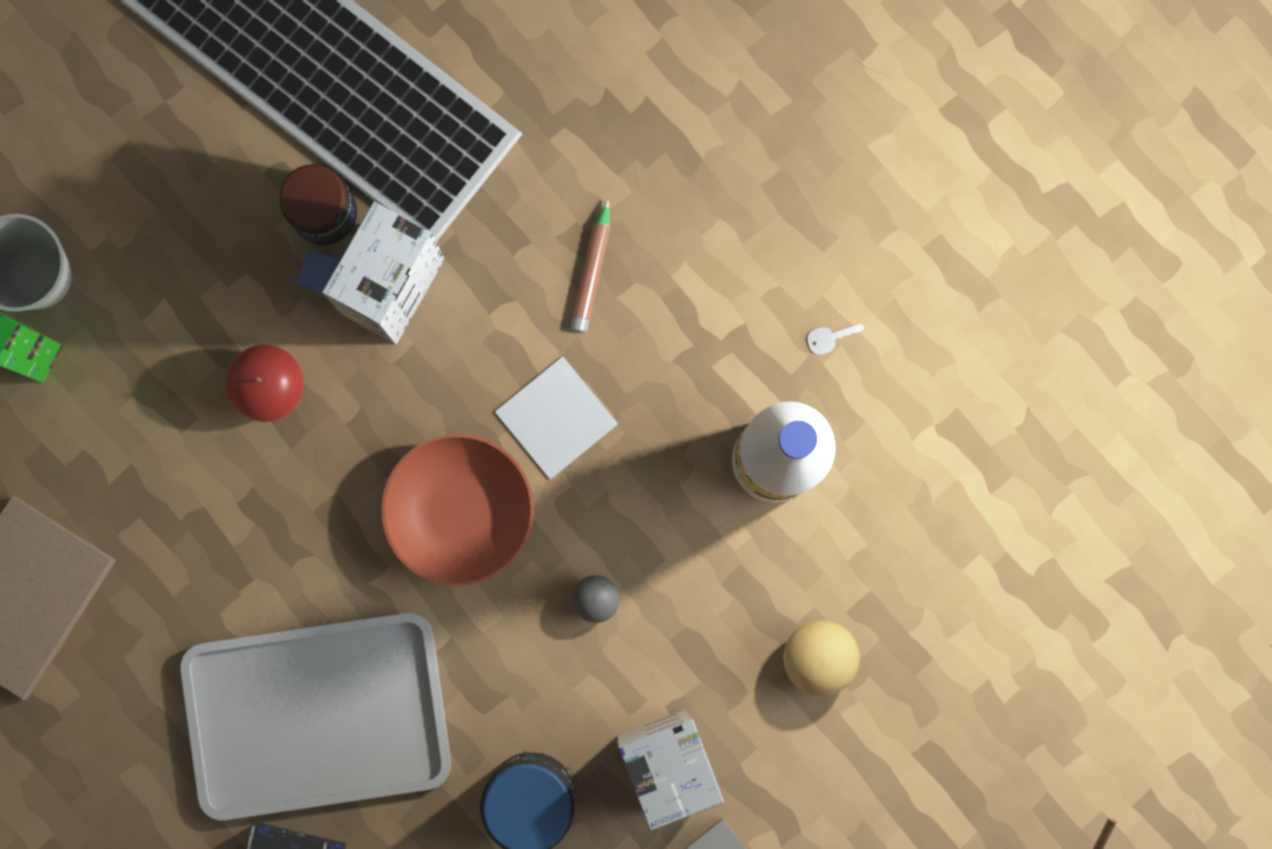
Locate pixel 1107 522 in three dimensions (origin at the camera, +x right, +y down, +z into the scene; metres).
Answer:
(0.423, 0.088, 2.356)

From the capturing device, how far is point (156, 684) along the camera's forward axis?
2337 mm

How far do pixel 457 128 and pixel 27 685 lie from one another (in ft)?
2.05

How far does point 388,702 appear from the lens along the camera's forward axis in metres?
2.33

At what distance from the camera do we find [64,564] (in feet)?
7.62

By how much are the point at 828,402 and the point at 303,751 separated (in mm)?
562

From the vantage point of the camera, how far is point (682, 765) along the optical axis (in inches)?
84.19

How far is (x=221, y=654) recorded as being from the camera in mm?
2336

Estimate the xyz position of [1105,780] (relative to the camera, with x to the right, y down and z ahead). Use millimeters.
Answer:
(418, 317, 2340)

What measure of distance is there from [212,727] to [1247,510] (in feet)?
3.10

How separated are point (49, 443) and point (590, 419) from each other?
1.592ft

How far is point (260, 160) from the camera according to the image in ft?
7.78

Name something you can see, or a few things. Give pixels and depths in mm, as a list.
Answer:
- key (828, 338): 2361 mm
- jar (529, 802): 2187 mm

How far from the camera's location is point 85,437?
2.35 metres

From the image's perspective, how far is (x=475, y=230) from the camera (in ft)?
7.77
